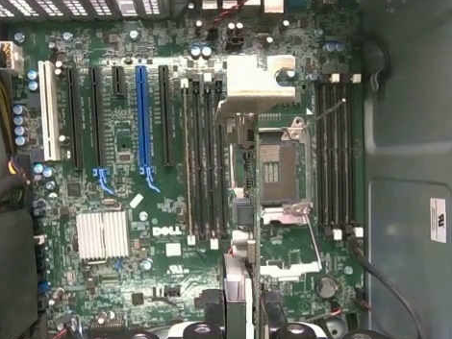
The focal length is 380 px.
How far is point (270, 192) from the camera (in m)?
0.36
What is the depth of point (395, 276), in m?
0.32
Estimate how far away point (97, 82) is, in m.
0.34
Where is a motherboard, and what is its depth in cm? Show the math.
Position in the image: (141, 181)
Opposite edges: (30, 171), (362, 156)
Apparent size = sqrt((362 - 30)**2 + (171 - 156)**2) = 332 px
Actual size ~ 30.6 cm
Distance = focal length * actual size / apparent size = 380 * 30.6 / 332 = 35.0 cm
